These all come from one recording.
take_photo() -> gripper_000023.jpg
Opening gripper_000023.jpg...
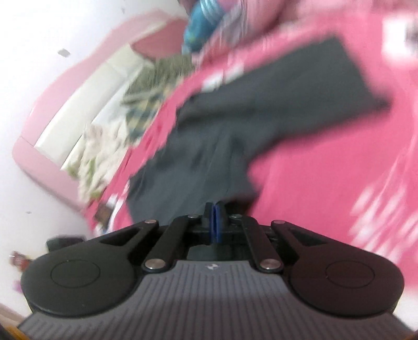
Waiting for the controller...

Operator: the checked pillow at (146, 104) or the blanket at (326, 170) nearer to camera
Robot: The blanket.
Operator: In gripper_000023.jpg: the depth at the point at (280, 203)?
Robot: Roughly 20.4 cm.
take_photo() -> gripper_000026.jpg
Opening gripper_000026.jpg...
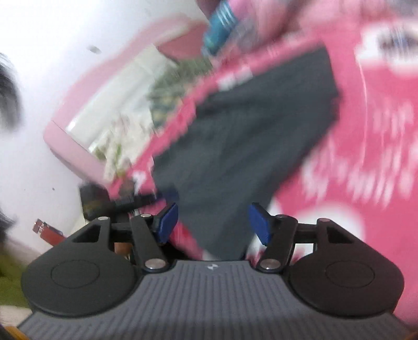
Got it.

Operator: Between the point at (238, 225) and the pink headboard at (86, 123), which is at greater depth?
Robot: The pink headboard at (86, 123).
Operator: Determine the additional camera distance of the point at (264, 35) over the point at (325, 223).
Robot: Roughly 56.8 cm.
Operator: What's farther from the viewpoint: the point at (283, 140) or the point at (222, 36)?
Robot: The point at (222, 36).
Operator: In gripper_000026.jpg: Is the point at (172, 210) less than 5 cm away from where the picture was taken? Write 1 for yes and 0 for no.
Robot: 0
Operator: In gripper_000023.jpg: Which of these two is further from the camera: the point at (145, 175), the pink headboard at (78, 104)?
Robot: The pink headboard at (78, 104).
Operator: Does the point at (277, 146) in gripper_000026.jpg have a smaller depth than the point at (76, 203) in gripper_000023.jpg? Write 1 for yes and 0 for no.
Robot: 1
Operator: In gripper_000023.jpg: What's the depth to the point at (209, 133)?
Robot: Roughly 35.6 cm.
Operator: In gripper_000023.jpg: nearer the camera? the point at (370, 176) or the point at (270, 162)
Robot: The point at (370, 176).
